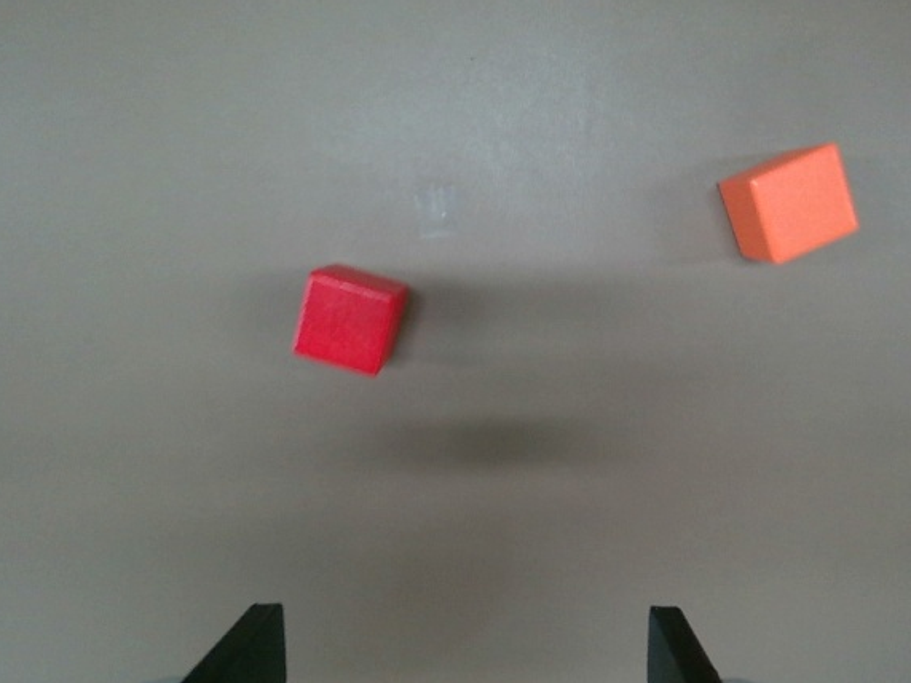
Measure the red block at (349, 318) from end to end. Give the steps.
Physical size: about 5.3 cm
Edges: (302, 305), (396, 331)
Size in the image = sqrt((396 - 302)^2 + (331 - 305)^2) = 98 px
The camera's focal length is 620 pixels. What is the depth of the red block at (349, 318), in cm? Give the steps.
Depth = focal length * physical size / size in the image = 620 * 5.3 / 98 = 33.5 cm
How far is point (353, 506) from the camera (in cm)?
42.9
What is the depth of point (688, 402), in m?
0.415
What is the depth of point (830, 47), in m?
0.358
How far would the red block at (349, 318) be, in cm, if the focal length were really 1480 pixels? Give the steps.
Depth = focal length * physical size / size in the image = 1480 * 5.3 / 98 = 80.0 cm
